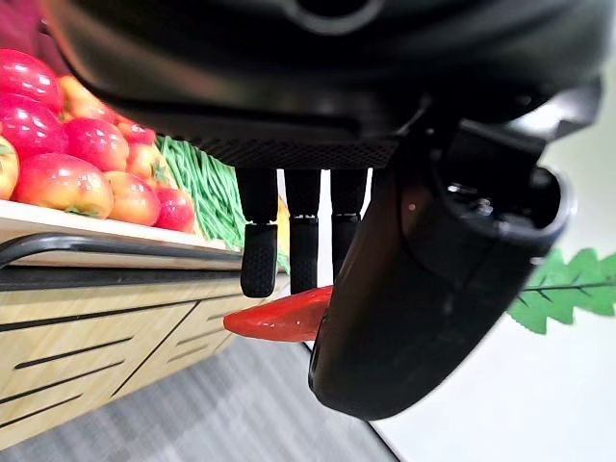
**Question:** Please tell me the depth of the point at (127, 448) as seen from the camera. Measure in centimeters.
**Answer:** 75.7

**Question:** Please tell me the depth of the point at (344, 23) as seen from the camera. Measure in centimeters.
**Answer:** 4.0

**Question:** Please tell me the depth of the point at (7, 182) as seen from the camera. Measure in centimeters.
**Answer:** 20.6

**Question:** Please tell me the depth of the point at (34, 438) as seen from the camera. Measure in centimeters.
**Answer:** 62.0

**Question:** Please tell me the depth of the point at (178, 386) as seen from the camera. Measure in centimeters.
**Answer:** 99.6

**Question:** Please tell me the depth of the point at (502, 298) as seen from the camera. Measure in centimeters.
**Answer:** 6.2

